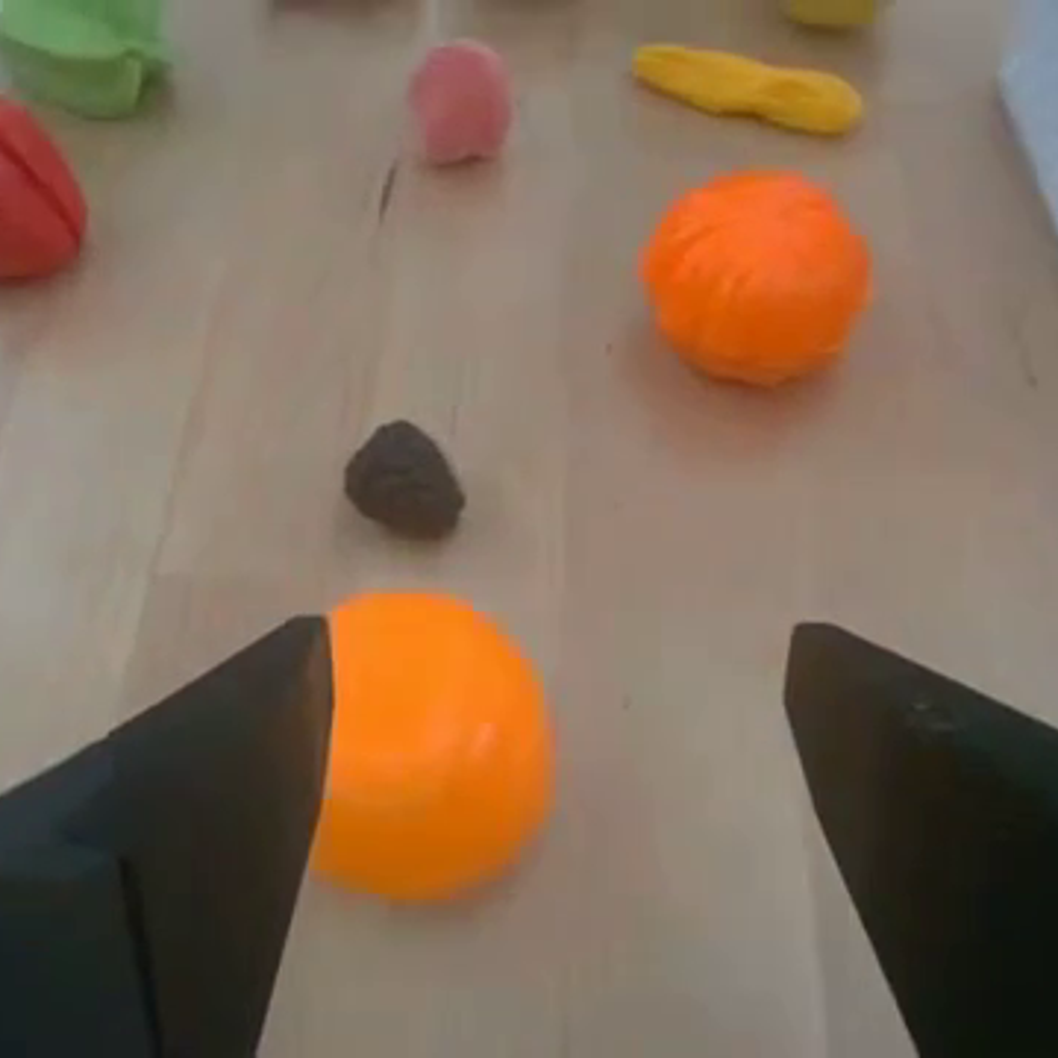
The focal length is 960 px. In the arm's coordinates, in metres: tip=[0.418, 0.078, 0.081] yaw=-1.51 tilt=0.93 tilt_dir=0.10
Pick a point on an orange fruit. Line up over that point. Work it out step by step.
Orange fruit: pixel (427, 745)
Where the gripper would land: (552, 861)
Error right in the image ≈ -0.020 m
Error up in the image ≈ 0.007 m
Image right, in the arm's axes = (cos(yaw), sin(yaw)) = (cos(-1.51), sin(-1.51)) = (0.061, -0.998)
Image up, in the arm's axes = (-sin(yaw), cos(yaw)) = (0.998, 0.061)
Move = error right × image right + error up × image up = -0.020 × (0.061, -0.998) + 0.007 × (0.998, 0.061) = (0.006, 0.020) m
Target = tip + move = (0.418, 0.078) + (0.006, 0.020) = (0.424, 0.098) m
Distance to move = √(0.006² + 0.020²) = 0.021 m
Lined up to begin with (within 0.02 m)? 0.021 ≥ 0.02, so no
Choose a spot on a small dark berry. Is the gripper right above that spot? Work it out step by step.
Small dark berry: pixel (404, 480)
Where the gripper would land: (552, 861)
Error right in the image ≈ -0.029 m
Error up in the image ≈ 0.076 m
Image right, in the arm's axes = (cos(yaw), sin(yaw)) = (cos(-1.51), sin(-1.51)) = (0.061, -0.998)
Image up, in the arm's axes = (-sin(yaw), cos(yaw)) = (0.998, 0.061)
Move = error right × image right + error up × image up = -0.029 × (0.061, -0.998) + 0.076 × (0.998, 0.061) = (0.074, 0.034) m
Target = tip + move = (0.418, 0.078) + (0.074, 0.034) = (0.492, 0.112) m
Distance to move = √(0.074² + 0.034²) = 0.081 m
Lined up (within 0.02 m)? 0.081 ≥ 0.02, so no
